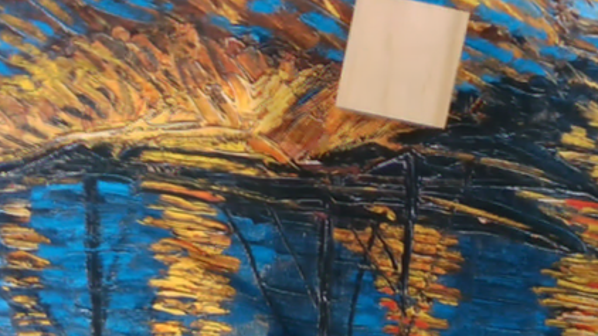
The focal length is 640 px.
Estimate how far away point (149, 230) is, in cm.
40.3
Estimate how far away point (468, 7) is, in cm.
39.4
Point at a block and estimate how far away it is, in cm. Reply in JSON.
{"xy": [405, 34], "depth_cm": 33.7}
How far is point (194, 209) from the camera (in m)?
0.40
